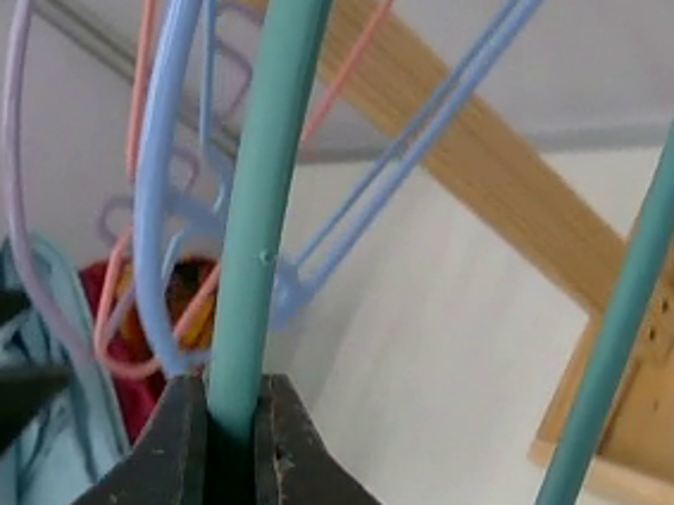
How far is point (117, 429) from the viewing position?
2.384 feet

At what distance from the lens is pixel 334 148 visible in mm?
1053

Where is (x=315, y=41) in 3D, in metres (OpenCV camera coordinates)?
(-0.003, -0.025, 0.113)

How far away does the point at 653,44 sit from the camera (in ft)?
2.231

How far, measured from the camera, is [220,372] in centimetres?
12.1

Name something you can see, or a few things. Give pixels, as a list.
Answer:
- thin teal-green plastic hanger (296, 91)

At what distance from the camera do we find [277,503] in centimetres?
9.2

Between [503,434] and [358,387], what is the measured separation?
0.170 m

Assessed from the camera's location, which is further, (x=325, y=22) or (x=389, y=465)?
(x=389, y=465)

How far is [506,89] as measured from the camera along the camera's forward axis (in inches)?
31.85

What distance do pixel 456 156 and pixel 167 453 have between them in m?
0.410

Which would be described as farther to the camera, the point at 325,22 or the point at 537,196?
the point at 537,196

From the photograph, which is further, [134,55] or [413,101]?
[134,55]

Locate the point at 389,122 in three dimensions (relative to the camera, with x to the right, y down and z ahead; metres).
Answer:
(0.025, -0.065, 0.471)

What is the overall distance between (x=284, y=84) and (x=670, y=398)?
1.827 ft

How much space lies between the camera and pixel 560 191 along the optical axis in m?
0.549

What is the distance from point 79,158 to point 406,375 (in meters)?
0.478

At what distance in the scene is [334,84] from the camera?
447 mm
